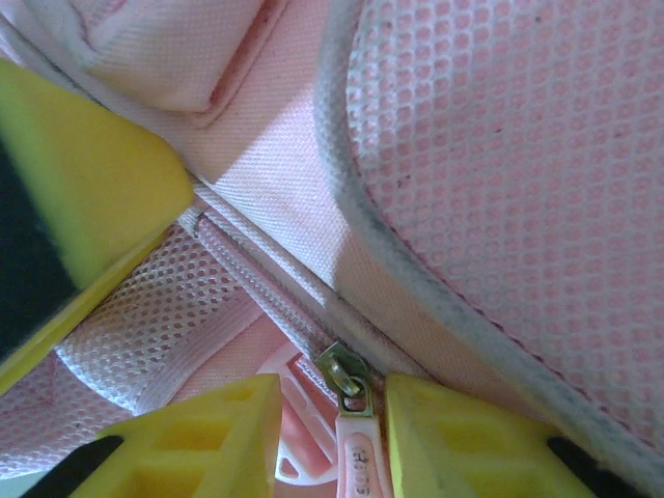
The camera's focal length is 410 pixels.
What is the distance between the point at 339,344 and the point at 170,282, measured point to point?
[A] 2.7 centimetres [B] 4.8 centimetres
-> [B] 4.8 centimetres
need distance the point at 294,306 to the point at 216,245
[A] 3.5 centimetres [B] 2.4 centimetres
-> [B] 2.4 centimetres
depth of the brass zip slider near 344,374
[A] 8.5 centimetres [B] 4.3 centimetres [C] 6.0 centimetres
-> [A] 8.5 centimetres
Between the point at 334,160 and the brass zip slider near 344,374, what's the distance?
[A] 4.4 centimetres [B] 9.4 centimetres
-> [A] 4.4 centimetres
